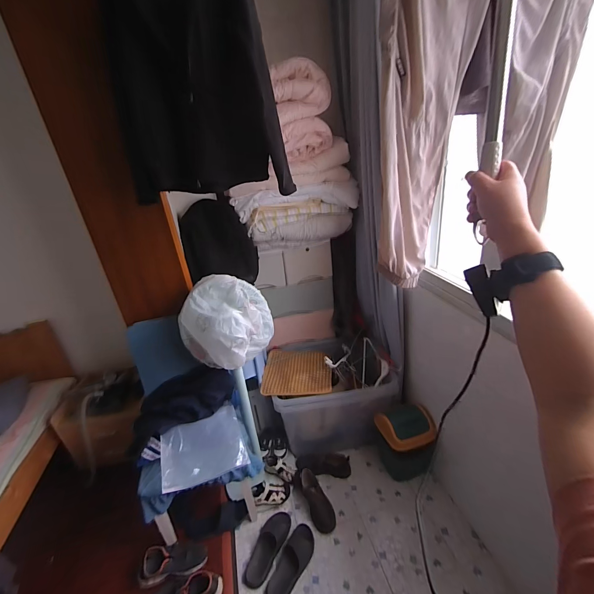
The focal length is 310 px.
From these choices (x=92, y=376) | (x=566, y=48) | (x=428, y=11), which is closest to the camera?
(x=428, y=11)

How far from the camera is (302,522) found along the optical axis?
1.51 m

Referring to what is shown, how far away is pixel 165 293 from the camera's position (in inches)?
58.22

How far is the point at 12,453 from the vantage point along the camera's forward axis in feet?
5.27

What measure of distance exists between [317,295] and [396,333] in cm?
58.2

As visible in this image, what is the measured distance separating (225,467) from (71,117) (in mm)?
1506

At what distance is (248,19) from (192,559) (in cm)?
211.7

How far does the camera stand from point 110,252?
135.4 centimetres

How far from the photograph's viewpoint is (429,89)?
22.56 inches

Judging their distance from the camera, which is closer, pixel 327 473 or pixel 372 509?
pixel 372 509

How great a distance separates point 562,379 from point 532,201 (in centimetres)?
62.7

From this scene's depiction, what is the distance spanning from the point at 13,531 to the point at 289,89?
2.40 meters

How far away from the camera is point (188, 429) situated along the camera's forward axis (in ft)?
4.56

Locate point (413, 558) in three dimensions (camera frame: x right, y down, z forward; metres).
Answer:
(0.503, 1.132, 1.323)

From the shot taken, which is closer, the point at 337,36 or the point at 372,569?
the point at 372,569

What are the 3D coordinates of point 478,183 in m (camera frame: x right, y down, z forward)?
(0.250, -0.156, 0.420)

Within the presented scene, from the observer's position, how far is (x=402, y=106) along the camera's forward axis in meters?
0.56

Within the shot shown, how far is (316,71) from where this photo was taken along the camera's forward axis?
4.661 feet

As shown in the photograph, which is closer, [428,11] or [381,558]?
[428,11]

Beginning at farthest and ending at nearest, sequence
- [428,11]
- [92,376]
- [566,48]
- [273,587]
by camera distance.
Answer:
[92,376] → [273,587] → [566,48] → [428,11]

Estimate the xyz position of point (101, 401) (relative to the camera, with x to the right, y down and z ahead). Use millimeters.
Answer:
(-1126, 604, 1760)

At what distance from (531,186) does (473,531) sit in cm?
148.9

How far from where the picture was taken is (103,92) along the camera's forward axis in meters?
1.08
